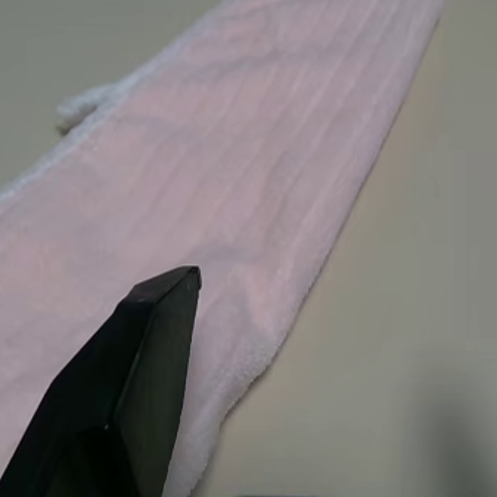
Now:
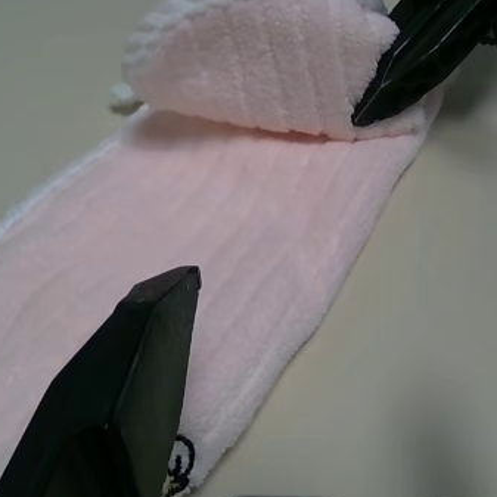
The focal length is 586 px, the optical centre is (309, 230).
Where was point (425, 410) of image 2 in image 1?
[428, 405]
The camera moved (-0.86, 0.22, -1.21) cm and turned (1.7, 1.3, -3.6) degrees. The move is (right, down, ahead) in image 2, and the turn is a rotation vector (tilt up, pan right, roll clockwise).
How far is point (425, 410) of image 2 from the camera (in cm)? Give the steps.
Same point in image 1: (428, 405)
Lens distortion: small
Without the rotation = (428, 405) rotated by (-1.7, -1.3, 3.6) degrees = (403, 430)
Disparity in x = 403 - 425 = -22 px
Pixels from centre = 403 - 309 = 94 px
Depth = (focal length * move right - pixels from centre * move ahead) / disparity = (586 * (-0.86) - 94 * (-1.21)) / (-22) = (-503.96 - (-113.74)) / (-22) = -390.22 / (-22) = 17.7 cm
